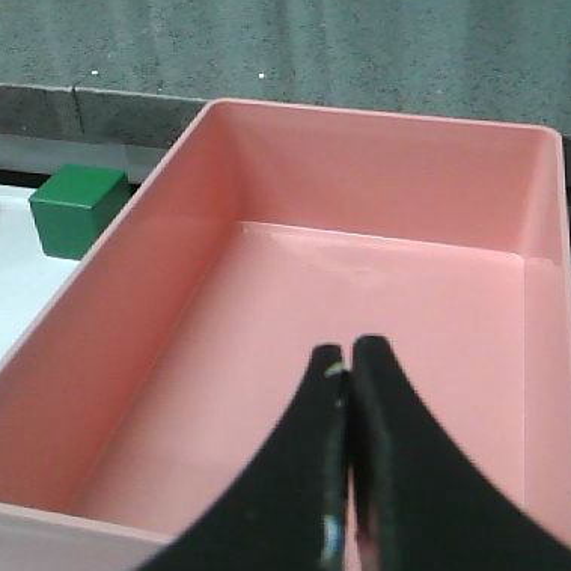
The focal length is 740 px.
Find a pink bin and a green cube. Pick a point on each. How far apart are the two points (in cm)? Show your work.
Pink bin: pixel (291, 228), depth ≈ 55.7 cm
Green cube: pixel (80, 198), depth ≈ 51.0 cm
Offset in the image plane ≈ 14.3 cm
Depth offset = 55.7 - 51.0 = 4.7 cm
Distance = √(offset in the image plane² + depth offset²) = √(14.3² + 4.7²) = 15.1 cm
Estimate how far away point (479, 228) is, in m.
0.53
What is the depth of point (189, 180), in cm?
47.7
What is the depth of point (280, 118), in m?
0.51
